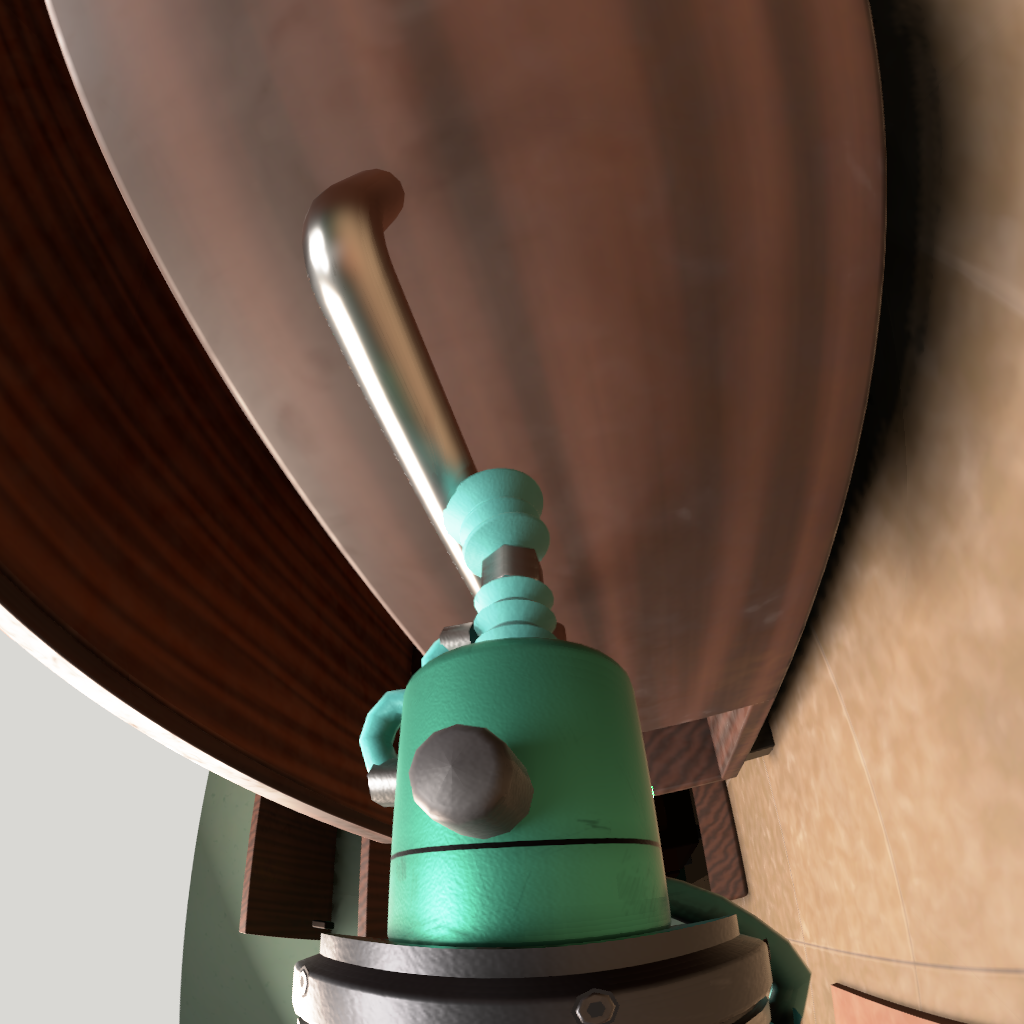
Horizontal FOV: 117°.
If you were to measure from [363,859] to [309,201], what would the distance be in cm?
210.0

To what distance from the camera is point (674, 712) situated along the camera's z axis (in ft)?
1.190

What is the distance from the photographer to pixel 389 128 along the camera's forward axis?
0.336 feet

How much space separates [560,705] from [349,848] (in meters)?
2.906

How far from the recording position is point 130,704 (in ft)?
1.514

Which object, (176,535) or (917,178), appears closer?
(917,178)

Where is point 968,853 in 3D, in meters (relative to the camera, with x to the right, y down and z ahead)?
(0.407, 0.304, 0.238)

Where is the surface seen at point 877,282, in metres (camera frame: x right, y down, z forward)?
(0.129, -0.081, 0.132)

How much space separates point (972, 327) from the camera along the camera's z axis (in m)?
0.218

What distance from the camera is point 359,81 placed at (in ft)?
0.302

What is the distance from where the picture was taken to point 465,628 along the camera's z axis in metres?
0.095

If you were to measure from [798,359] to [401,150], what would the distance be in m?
0.147

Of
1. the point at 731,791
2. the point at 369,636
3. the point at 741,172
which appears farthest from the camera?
the point at 731,791

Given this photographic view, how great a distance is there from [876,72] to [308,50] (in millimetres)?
164

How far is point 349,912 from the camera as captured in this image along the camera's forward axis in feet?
6.290

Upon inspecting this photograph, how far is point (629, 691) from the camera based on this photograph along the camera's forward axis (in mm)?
74

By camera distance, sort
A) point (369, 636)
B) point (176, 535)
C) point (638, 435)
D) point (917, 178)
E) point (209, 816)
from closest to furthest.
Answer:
point (638, 435) < point (917, 178) < point (176, 535) < point (369, 636) < point (209, 816)

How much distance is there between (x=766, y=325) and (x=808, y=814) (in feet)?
3.015

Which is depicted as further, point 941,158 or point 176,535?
point 176,535

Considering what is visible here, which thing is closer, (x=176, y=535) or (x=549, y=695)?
(x=549, y=695)

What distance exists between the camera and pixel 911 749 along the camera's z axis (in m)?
0.363

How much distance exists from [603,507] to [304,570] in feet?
2.898

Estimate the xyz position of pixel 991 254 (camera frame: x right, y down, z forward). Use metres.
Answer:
(0.291, -0.156, 0.176)
